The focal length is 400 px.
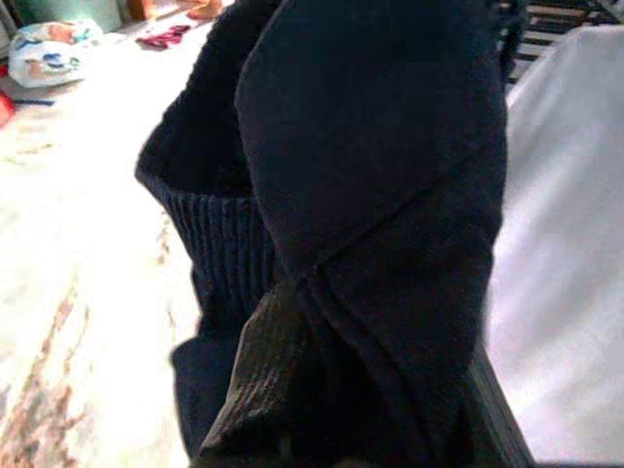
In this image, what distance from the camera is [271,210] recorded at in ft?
0.219

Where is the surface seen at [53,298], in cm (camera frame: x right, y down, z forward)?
(-59.4, 16.1, 90.3)

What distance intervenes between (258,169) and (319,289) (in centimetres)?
2.4

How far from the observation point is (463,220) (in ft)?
0.190

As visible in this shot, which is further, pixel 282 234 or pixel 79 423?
pixel 79 423

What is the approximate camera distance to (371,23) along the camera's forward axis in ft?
0.203

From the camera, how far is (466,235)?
0.190 ft

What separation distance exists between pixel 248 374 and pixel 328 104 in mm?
43

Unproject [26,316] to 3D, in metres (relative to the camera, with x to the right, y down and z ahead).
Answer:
(-0.631, 0.194, 0.872)

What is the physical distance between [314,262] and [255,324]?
0.049 feet

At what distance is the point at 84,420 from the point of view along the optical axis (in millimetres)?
734

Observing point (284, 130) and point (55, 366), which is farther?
point (55, 366)

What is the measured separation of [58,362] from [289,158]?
0.945 meters

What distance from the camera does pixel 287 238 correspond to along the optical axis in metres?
0.065

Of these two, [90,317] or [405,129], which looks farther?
[90,317]

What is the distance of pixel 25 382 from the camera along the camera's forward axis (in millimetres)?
777

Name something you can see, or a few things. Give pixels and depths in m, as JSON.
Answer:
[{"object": "ribbed cuff", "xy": [220, 244], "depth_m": 0.092}]

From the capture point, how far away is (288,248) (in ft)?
0.210
